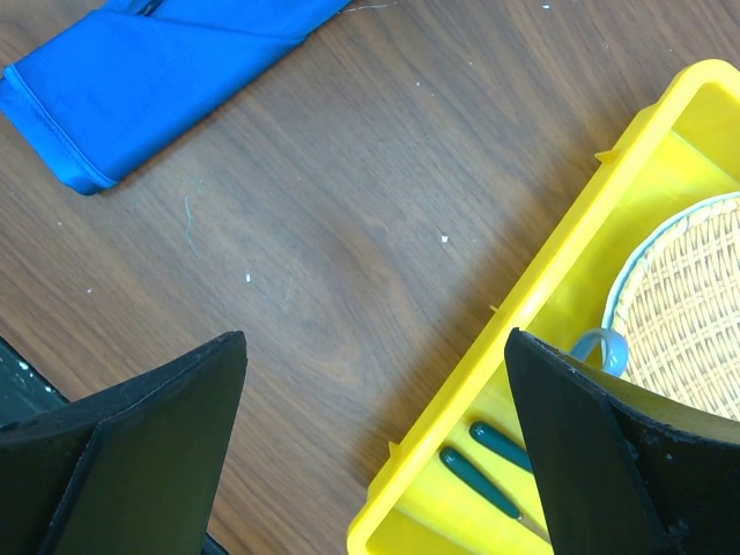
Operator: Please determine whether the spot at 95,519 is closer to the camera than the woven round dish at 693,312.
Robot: Yes.
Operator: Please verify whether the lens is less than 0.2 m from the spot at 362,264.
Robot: No.
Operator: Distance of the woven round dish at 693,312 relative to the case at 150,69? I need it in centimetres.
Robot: About 38.5 cm.
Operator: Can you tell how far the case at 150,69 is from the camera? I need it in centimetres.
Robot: About 27.6 cm.
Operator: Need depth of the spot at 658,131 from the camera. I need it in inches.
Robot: About 10.0 in.
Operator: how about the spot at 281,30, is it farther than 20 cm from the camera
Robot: Yes.
